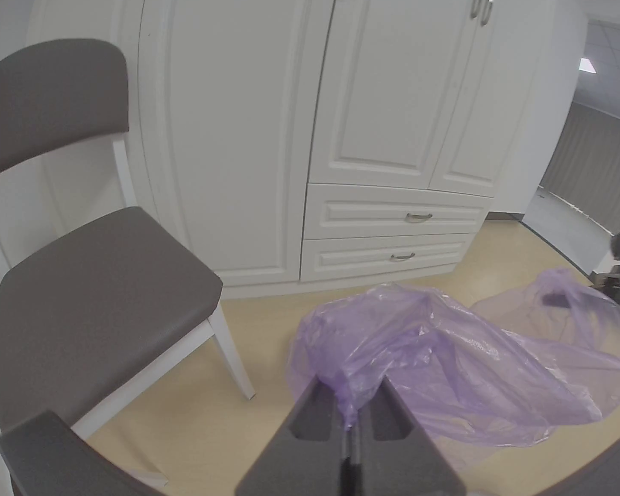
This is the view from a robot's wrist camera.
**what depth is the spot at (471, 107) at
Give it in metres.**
0.478

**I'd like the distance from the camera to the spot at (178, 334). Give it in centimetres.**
23.5

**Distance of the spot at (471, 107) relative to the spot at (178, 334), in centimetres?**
85.7

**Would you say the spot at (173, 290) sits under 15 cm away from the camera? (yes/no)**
No.

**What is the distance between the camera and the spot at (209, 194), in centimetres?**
53.8

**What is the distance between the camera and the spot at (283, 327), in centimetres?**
72.8

